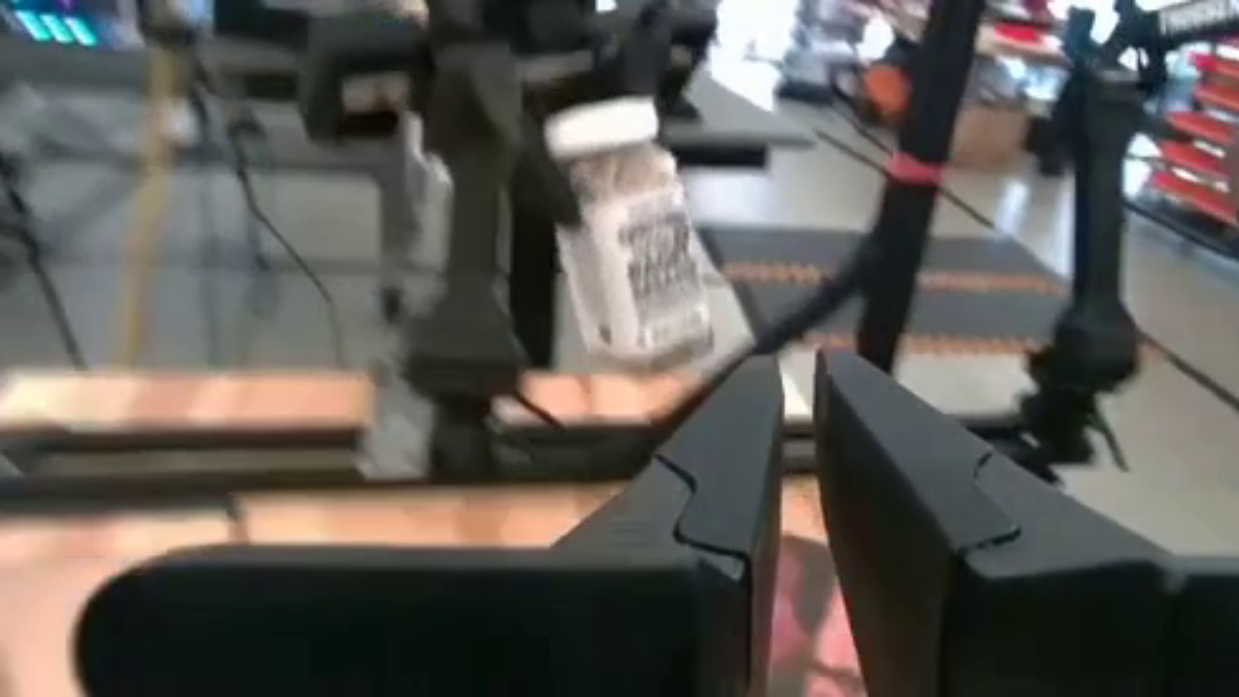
**Is the white-lidded jar narrow enough to go between the gripper's fingers at their full opening of 5 in?**
yes

**For the white-lidded jar seen at 629,263 to reach the location of the lid seen at 586,130, what distances along the camera's left/right, up/down and forward/back are needed?**
left: 0.7 in, up: 2.1 in, forward: 0.0 in

